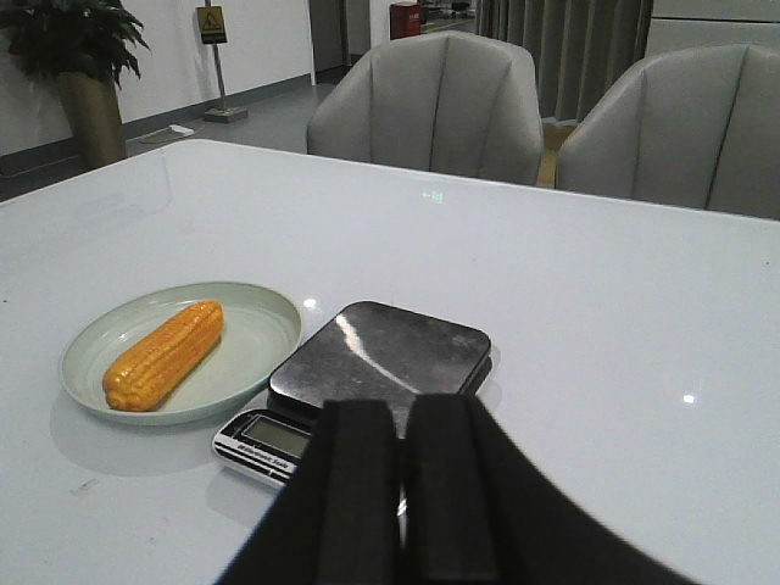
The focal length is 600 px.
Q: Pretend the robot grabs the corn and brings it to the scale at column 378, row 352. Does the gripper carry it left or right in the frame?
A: right
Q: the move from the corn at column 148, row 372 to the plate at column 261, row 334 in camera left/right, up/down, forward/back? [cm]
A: 6 centimetres right; 2 centimetres up; 10 centimetres forward
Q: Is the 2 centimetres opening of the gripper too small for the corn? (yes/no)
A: yes
